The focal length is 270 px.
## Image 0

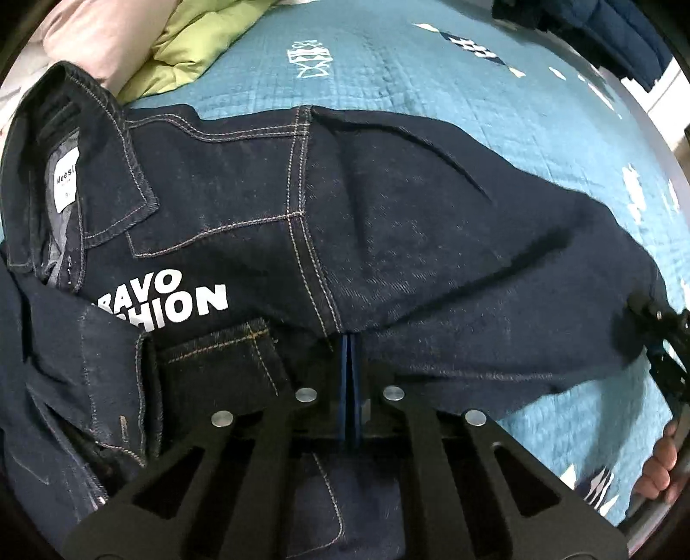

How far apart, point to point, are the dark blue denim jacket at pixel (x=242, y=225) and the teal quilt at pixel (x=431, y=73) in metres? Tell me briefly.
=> That's roughly 0.225 metres.
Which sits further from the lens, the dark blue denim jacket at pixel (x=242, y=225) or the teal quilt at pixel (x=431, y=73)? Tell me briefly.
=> I think the teal quilt.
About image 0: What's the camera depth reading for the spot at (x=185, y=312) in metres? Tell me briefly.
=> The depth is 0.097 metres.
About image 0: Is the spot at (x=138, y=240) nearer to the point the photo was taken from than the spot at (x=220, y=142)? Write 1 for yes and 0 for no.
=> 1
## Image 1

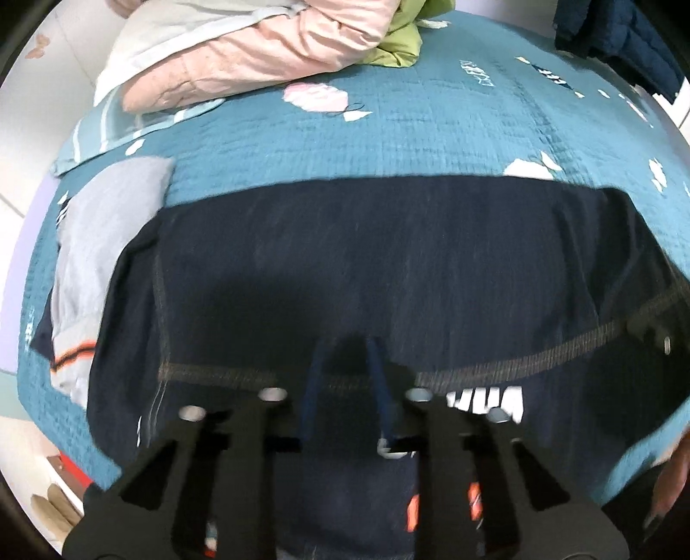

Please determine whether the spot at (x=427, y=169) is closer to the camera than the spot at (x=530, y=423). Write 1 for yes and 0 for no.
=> 0
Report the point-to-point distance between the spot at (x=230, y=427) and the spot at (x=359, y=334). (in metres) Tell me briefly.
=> Straight line: 0.116 metres.
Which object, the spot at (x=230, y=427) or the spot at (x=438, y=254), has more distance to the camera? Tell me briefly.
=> It would be the spot at (x=438, y=254).
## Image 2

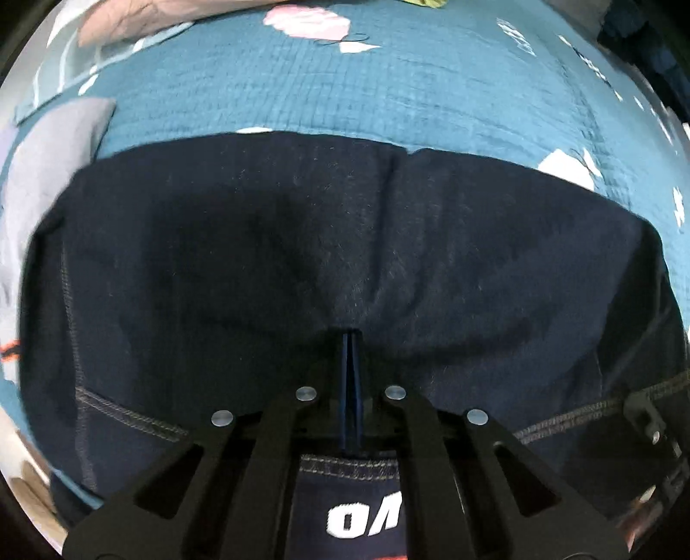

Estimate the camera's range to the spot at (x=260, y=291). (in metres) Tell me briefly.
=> Roughly 0.121 metres.
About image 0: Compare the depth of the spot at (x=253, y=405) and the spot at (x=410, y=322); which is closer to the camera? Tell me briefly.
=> Pretty sure it's the spot at (x=253, y=405).
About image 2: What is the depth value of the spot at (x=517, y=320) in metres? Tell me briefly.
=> It's roughly 0.126 metres from the lens.
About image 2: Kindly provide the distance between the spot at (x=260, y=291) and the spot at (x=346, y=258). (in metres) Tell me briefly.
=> I get 0.044 metres.
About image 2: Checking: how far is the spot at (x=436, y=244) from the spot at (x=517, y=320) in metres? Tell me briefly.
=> About 0.067 metres.
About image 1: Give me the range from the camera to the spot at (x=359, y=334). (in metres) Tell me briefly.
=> The spot at (x=359, y=334) sits about 0.170 metres away.
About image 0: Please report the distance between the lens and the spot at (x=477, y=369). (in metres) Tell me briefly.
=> I'd estimate 0.118 metres.
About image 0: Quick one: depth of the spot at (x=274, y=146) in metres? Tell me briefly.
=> 0.137 metres, roughly.
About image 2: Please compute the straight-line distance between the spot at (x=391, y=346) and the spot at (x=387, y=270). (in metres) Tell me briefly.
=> About 0.037 metres.
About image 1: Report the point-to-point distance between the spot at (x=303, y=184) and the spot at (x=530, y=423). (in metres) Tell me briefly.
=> ~0.268 metres
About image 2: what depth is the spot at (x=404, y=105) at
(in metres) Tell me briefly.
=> It's about 0.140 metres away.
